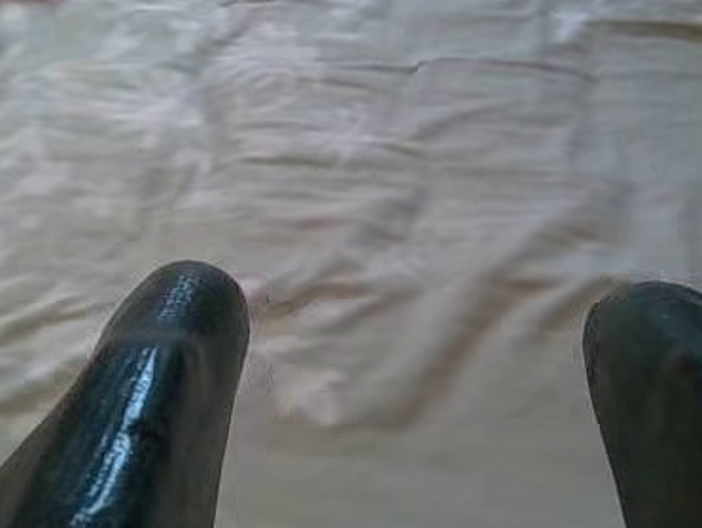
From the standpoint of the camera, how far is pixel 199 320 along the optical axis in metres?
0.086

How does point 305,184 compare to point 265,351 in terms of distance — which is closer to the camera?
point 265,351

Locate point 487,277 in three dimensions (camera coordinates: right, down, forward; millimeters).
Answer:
(75, 7, 425)

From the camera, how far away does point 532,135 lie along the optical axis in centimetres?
52.9

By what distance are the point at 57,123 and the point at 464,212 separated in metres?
0.265

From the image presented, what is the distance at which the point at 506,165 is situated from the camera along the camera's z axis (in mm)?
502

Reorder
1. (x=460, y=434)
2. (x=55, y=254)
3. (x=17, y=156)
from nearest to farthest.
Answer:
(x=460, y=434) → (x=55, y=254) → (x=17, y=156)

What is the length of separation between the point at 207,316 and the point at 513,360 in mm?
316

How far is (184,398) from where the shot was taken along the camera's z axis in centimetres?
7.1

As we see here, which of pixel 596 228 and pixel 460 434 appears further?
pixel 596 228

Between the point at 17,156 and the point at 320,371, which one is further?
the point at 17,156

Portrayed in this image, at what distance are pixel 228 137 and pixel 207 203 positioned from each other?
0.067 m

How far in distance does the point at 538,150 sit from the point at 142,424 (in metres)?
0.484

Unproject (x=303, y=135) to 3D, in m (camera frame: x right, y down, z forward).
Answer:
(-0.032, -0.085, 0.507)

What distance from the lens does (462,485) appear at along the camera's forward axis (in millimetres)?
335

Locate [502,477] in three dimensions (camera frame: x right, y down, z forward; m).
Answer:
(0.067, 0.096, 0.339)

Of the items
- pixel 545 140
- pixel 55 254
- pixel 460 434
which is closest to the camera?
pixel 460 434

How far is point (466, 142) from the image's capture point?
1.692ft

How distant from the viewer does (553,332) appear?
0.401m

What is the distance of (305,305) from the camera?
0.401 meters

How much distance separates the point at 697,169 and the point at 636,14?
0.217 m

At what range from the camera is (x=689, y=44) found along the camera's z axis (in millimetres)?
638

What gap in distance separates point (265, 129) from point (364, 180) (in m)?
0.080
